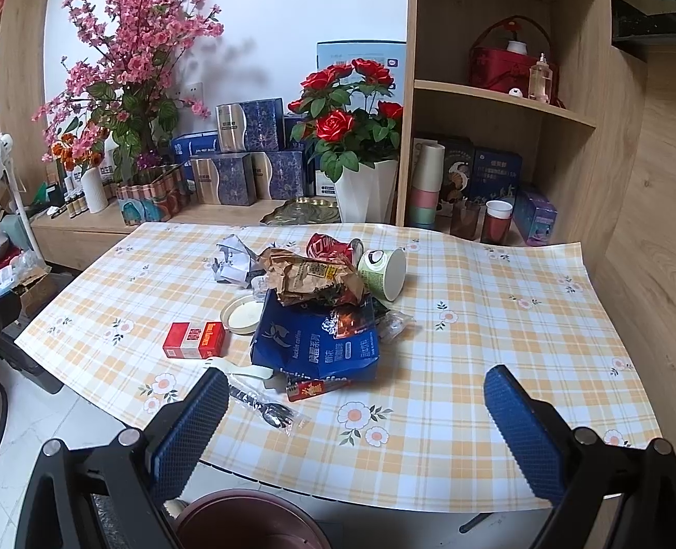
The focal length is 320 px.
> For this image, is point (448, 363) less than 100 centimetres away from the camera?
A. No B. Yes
B
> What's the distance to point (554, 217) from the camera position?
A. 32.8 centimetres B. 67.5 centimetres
B
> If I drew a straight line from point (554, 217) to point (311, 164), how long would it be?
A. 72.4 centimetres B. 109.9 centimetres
A
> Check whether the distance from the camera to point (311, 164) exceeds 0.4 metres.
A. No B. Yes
B
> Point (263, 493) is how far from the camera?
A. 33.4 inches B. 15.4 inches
B
